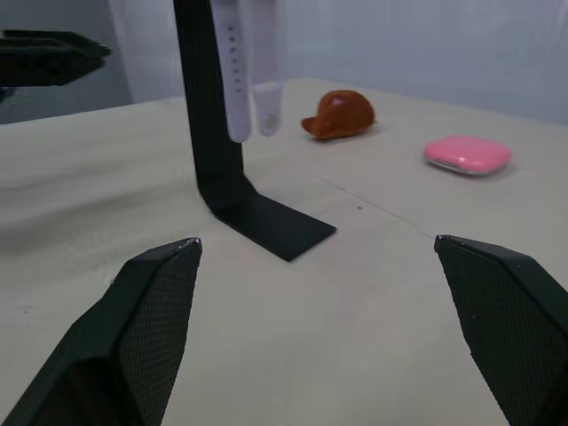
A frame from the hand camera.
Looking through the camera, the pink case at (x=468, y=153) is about 37cm away.
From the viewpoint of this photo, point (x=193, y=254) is 10cm away.
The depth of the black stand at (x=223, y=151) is 30cm.
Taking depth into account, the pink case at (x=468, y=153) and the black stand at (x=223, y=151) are 26cm apart.
